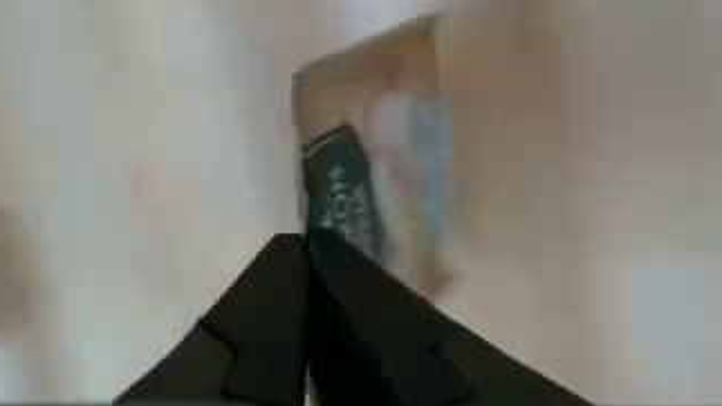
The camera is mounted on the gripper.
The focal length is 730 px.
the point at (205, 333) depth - 73 mm
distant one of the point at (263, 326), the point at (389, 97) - the point at (389, 97)
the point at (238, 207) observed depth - 201 mm
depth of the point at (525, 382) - 67 mm
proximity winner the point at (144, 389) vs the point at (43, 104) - the point at (144, 389)
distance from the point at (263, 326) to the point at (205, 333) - 6 mm
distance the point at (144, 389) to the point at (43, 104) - 175 mm
